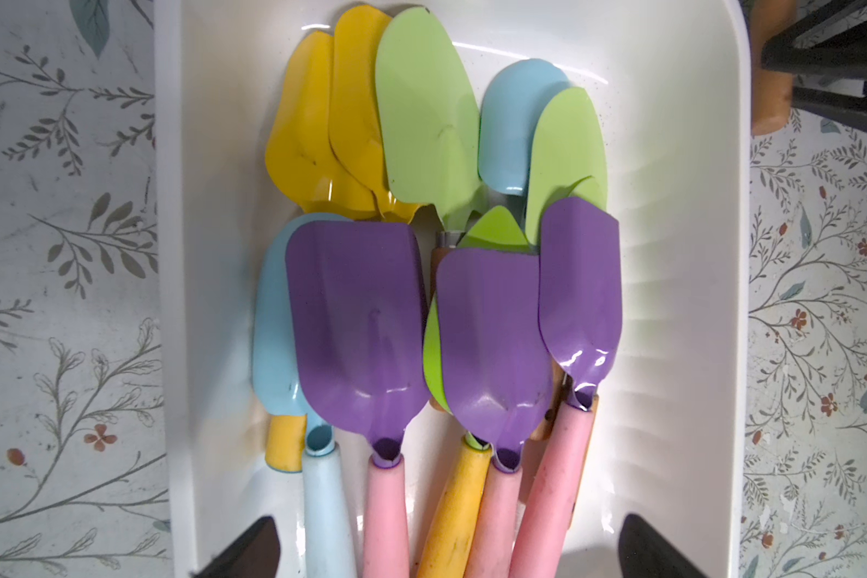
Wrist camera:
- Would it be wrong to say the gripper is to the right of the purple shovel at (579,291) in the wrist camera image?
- Yes
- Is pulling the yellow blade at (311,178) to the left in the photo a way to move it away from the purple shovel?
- Yes
